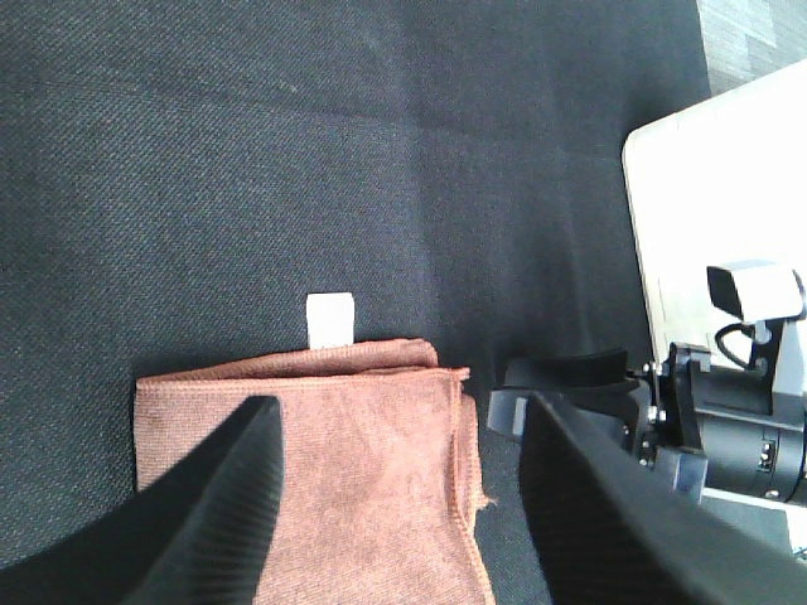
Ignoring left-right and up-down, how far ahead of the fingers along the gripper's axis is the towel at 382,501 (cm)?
about 15.5 centimeters
